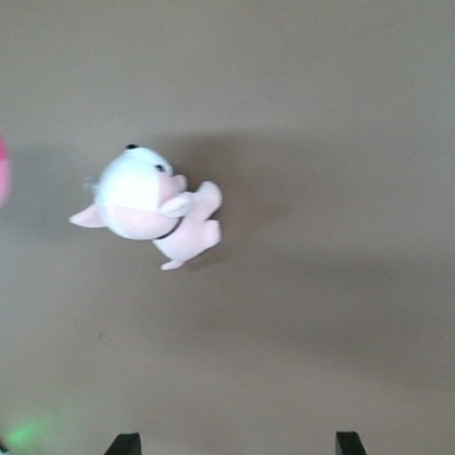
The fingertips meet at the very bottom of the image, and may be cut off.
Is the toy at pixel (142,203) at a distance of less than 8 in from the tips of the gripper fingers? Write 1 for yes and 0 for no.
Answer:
0
